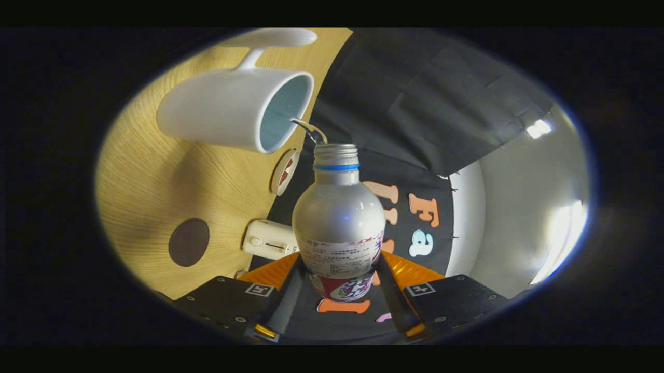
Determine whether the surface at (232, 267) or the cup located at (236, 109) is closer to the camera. the cup located at (236, 109)
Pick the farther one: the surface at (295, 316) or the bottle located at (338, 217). the surface at (295, 316)
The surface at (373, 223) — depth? 99 mm
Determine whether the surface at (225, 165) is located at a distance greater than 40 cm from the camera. no
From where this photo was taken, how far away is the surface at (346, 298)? 123 mm
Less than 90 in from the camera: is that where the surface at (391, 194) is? yes
